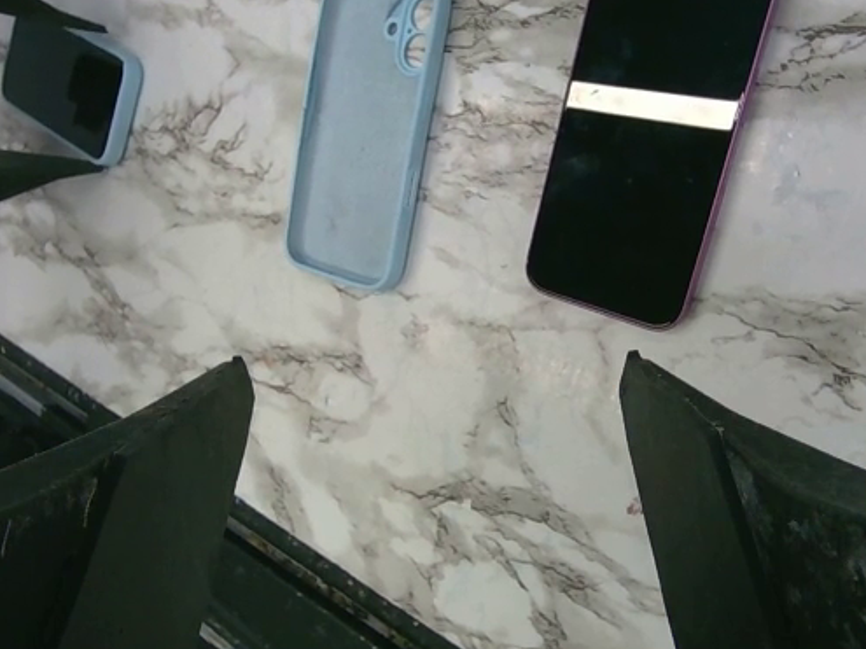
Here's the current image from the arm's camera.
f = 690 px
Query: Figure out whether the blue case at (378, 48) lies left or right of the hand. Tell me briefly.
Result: Left.
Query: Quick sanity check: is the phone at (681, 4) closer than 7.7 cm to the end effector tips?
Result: no
